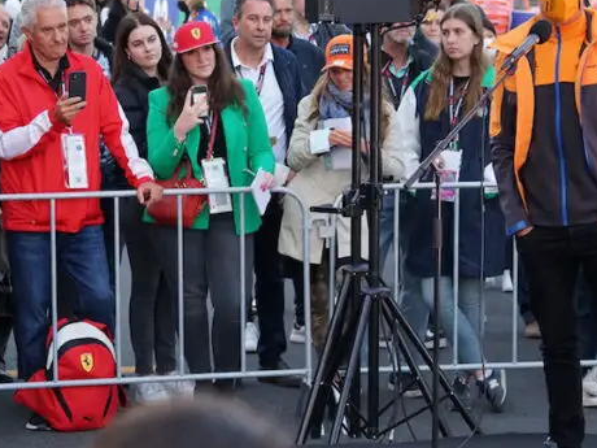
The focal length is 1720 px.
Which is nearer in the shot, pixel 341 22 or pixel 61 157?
pixel 341 22

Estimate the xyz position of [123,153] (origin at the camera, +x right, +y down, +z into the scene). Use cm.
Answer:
(-79, -32, 776)

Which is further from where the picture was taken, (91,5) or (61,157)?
(91,5)

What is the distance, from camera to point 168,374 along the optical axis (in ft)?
26.2

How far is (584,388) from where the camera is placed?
8125mm

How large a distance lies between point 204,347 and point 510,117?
99.2 inches

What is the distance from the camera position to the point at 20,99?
761 centimetres

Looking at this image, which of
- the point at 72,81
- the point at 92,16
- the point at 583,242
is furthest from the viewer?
the point at 92,16

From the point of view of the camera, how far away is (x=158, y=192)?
7.63 metres

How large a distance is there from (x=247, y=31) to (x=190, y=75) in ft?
2.65

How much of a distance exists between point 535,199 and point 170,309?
2738mm

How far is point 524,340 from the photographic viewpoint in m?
9.39

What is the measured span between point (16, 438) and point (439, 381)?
2.41 m

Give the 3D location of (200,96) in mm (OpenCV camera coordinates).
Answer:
(-436, -566, 7659)

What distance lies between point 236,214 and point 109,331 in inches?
31.2

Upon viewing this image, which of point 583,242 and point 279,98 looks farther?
point 279,98

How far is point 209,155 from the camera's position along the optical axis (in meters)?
7.89

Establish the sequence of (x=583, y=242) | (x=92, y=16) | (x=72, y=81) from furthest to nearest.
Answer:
(x=92, y=16)
(x=72, y=81)
(x=583, y=242)

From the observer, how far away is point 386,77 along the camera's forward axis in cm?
832

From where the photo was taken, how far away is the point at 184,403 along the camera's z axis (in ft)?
5.58

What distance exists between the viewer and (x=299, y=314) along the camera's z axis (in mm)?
9584

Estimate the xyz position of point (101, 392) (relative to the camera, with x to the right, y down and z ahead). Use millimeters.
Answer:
(-873, 749, 7627)

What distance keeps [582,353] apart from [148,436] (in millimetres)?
7039
